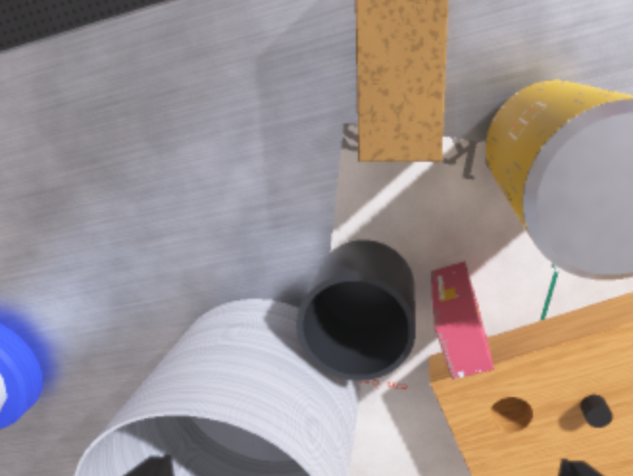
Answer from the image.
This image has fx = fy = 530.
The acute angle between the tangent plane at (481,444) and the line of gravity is 90°.
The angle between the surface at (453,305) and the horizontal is 90°.
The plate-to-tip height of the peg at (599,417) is 0.012 m.
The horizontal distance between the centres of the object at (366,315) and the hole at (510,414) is 0.117 m.
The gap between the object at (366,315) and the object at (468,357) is 0.011 m.
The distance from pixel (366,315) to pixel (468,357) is 0.094 m.
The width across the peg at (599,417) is 0.015 m.
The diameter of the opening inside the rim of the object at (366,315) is 0.059 m.
